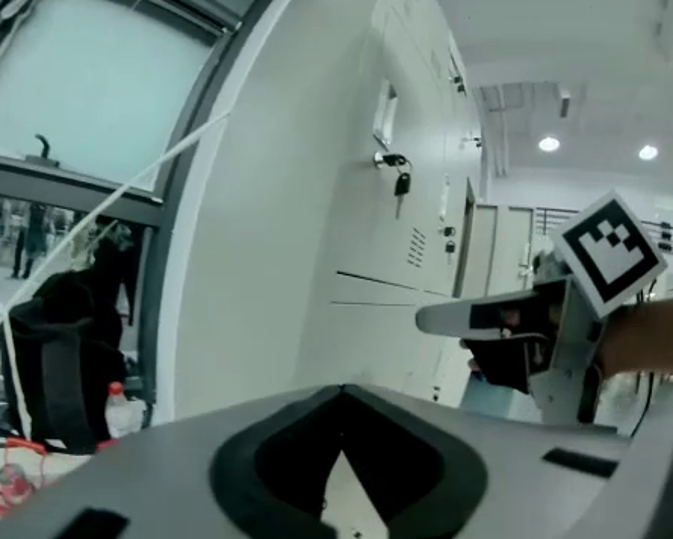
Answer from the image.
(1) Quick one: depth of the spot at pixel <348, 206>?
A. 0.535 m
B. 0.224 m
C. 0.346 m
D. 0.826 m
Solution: B. 0.224 m
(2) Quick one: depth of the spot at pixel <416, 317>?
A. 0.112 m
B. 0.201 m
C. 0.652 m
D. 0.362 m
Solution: B. 0.201 m
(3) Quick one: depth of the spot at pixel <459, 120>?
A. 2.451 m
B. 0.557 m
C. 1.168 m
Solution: B. 0.557 m
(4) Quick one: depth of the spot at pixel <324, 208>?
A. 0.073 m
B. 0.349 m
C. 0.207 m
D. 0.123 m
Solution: C. 0.207 m
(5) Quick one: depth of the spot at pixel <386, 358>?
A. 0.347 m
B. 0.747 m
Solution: A. 0.347 m
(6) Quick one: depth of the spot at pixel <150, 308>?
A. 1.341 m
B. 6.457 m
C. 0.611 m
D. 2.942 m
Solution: C. 0.611 m
